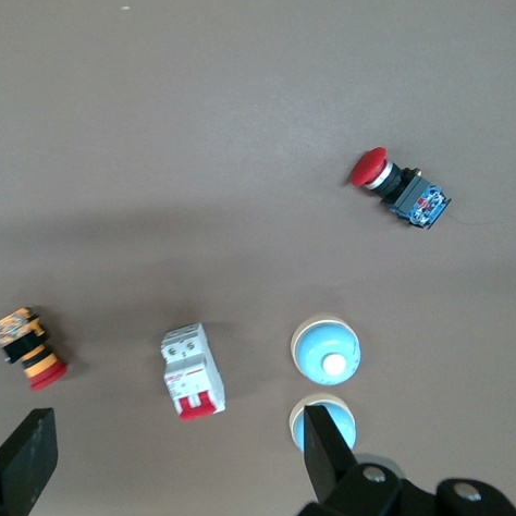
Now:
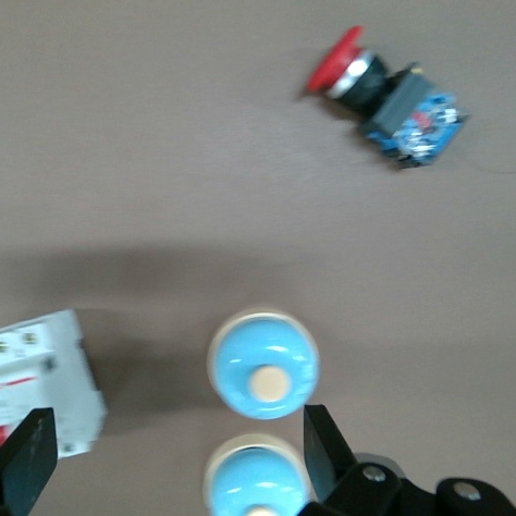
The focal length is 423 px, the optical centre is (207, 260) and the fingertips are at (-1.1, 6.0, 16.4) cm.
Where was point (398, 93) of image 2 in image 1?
[409, 187]
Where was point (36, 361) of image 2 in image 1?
[200, 360]
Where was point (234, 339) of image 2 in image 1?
[310, 337]
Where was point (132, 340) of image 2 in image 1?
[239, 339]
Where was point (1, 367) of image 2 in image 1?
[175, 363]
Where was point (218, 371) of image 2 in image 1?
[300, 357]
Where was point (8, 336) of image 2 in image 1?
[177, 345]
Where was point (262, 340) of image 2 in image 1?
[328, 338]
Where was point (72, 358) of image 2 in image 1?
[208, 354]
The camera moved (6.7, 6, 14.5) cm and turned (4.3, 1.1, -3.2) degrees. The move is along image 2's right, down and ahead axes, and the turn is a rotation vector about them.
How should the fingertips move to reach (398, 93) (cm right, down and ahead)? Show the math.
Match in image 1: (409, 187)
Lens distortion: small
With the camera's turn undone = (409, 187) rotated by (-4.3, -1.1, 3.2) degrees = (400, 231)
Disparity in y = 231 − 93 = 138 px
Pixels from centre = 231 − 260 = -29 px
Depth = (focal length × move down − pixels from centre × move ahead) ÷ disparity = (423 × 6 − (-29) × 14.5) ÷ 138 = (2538 − (-420.5)) ÷ 138 = 2958.5 ÷ 138 = 21.4 cm
Right of the camera ≈ 9.8 cm
Down from the camera ≈ -8.6 cm
Offset = (right, down, depth) − fingertips = (9.8, -8.6, 21.4) − (-1.1, 6.0, 16.4) = (10.9, -14.6, 5.0) cm
Would the fingertips close on that exact spot? no
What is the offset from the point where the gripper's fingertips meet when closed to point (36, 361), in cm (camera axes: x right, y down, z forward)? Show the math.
Match in image 1: (200, 360)
Lens distortion: small
With the camera's turn undone = (200, 360) rotated by (-4.3, -1.1, 3.2) degrees = (185, 393)
Disparity in x = 185 − 36 = 149 px
Pixels from centre = 185 − 207 = -22 px
Depth = (focal length × move right − pixels from centre × move ahead) ÷ disparity = (423 × 6.7 − (-22) × 14.5) ÷ 149 = (2834.1 − (-319)) ÷ 149 = 3153.1 ÷ 149 = 21.2 cm
Right of the camera = (x − centre x) × depth ÷ focal length = (36 − 207) × 21.2 ÷ 423 = -8.6 cm
Down from the camera = (y − centre y) × depth ÷ focal length = (361 − 260) × 21.2 ÷ 423 = 5.1 cm
Offset = (right, down, depth) − fingertips = (-8.6, 5.1, 21.2) − (-1.1, 6.0, 16.4) = (-7.5, -0.9, 4.8) cm
Would the fingertips close on that exact spot? no
